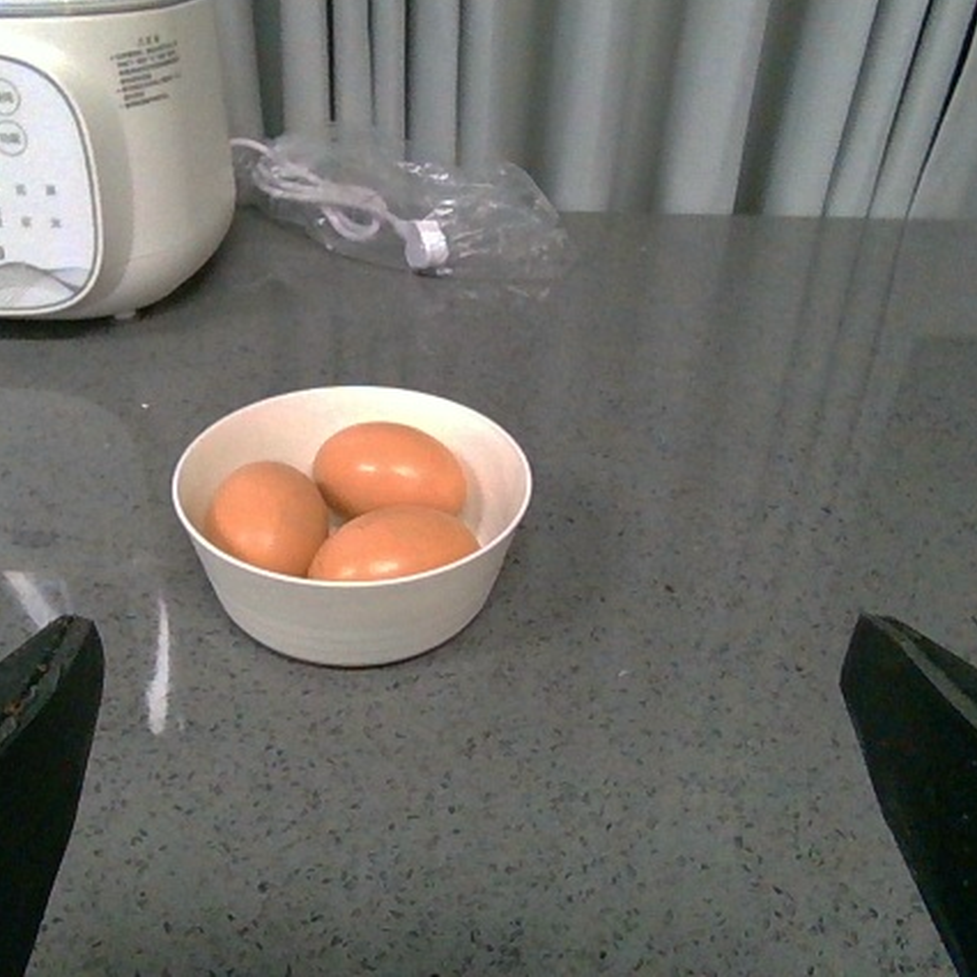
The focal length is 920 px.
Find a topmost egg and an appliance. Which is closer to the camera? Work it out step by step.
Topmost egg: pixel (385, 467), depth: about 32.7 cm
Appliance: pixel (14, 116), depth: about 43.2 cm
Comparison: 32.7 < 43.2
Closer: topmost egg
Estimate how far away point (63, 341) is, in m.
0.510
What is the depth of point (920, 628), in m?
0.310
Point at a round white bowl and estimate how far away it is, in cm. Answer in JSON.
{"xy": [352, 621], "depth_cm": 27.2}
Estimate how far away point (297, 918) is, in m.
0.222
